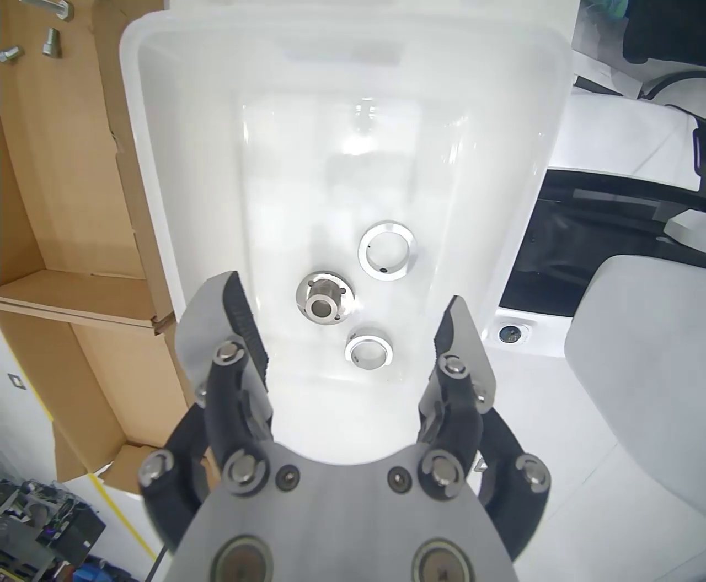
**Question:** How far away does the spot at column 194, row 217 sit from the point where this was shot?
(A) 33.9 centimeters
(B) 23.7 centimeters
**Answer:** (B) 23.7 centimeters

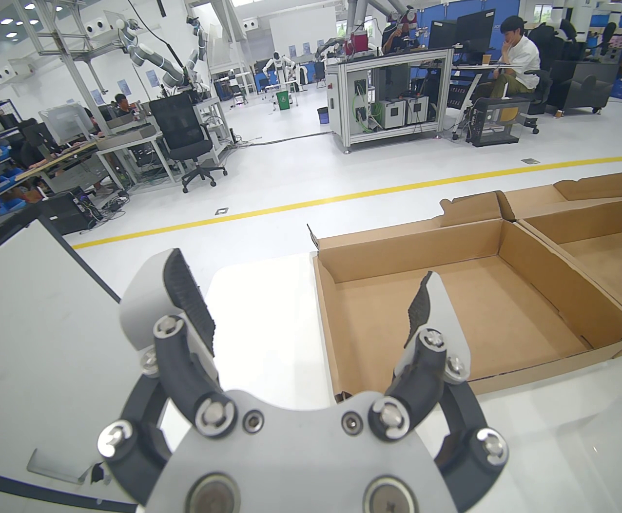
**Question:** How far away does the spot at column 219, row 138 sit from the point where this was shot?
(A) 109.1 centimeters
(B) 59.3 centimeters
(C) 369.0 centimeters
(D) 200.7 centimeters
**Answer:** (C) 369.0 centimeters

